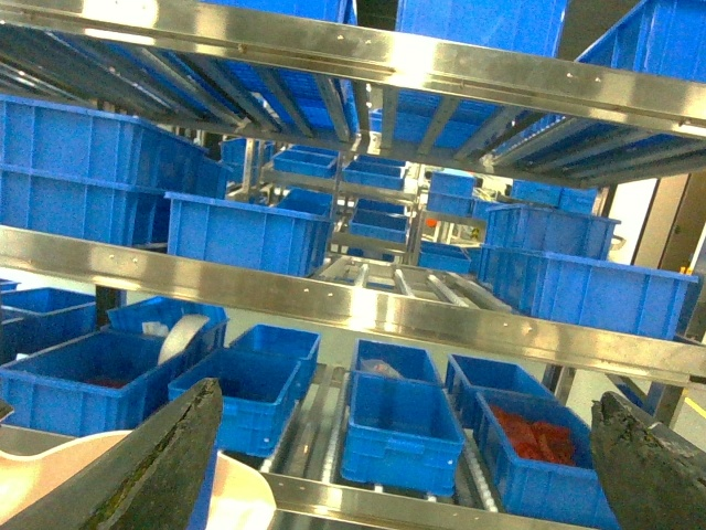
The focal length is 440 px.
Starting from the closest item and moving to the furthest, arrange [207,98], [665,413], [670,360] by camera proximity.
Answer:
[670,360] < [665,413] < [207,98]

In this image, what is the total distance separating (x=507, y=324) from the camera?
0.95 m

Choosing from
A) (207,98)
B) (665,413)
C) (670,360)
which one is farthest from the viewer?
(207,98)

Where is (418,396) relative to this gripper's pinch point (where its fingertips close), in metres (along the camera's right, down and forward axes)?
(0.209, 0.440, 1.563)

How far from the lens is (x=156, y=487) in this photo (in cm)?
7.6

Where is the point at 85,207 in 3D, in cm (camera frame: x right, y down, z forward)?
(-67.5, -16.5, 108.1)

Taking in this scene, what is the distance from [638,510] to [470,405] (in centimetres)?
172.5

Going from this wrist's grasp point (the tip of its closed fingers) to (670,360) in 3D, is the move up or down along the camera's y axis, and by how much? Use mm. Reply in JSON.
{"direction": "down", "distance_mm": 161}

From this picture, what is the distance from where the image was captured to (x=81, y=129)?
105.5cm

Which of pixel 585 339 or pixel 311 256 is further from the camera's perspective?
pixel 311 256

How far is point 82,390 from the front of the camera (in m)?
1.20

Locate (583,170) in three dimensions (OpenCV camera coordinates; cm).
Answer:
(81.5, -38.0, 161.4)

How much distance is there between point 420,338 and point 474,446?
795 mm

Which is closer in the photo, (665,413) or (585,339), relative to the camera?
(585,339)

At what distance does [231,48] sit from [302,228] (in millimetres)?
420

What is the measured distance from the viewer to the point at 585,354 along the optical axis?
0.95 metres

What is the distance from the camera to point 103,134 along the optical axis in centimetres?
105.4

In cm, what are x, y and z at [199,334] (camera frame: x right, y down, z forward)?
(-61.1, 22.7, 167.4)

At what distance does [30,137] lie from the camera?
3.501 feet

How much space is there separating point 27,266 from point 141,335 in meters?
0.68

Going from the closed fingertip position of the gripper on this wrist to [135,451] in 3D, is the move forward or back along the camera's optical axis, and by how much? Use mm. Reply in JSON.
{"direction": "back", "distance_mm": 28}

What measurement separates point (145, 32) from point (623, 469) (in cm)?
114.2

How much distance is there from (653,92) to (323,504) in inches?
50.21

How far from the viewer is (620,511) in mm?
86

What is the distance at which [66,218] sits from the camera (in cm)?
109.3

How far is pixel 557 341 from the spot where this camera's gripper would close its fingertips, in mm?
948
